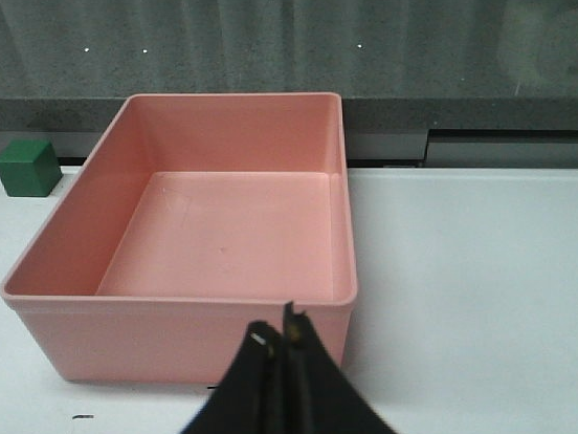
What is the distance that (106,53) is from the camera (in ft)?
2.300

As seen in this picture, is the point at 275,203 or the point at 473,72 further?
the point at 473,72

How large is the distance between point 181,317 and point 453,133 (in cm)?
41.4

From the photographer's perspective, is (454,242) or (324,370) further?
(454,242)

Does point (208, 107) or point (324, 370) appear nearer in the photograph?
point (324, 370)

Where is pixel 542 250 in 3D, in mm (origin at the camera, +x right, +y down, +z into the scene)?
(246, 32, 514)

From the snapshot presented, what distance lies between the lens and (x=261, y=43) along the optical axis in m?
0.719

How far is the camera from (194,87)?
612 mm

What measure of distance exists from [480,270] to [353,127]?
0.710 ft

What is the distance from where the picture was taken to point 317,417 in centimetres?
7.5

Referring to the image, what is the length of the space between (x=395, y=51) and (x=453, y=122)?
0.150 meters

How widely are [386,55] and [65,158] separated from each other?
1.416 feet

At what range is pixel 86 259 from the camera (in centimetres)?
45.4

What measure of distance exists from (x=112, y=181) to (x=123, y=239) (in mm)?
61

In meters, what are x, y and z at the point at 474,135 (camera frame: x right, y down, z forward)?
(0.218, -0.095, 0.616)

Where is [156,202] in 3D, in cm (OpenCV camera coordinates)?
(-15.0, -1.6, 58.0)

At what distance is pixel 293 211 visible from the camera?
565mm

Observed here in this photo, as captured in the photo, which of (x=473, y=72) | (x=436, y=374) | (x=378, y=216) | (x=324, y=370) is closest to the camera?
(x=324, y=370)

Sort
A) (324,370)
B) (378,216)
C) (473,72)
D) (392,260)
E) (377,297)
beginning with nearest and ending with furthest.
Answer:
(324,370)
(377,297)
(392,260)
(378,216)
(473,72)

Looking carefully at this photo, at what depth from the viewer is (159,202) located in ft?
1.902

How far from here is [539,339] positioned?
0.429 m

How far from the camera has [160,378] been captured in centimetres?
39.1

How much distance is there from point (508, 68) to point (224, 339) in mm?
486
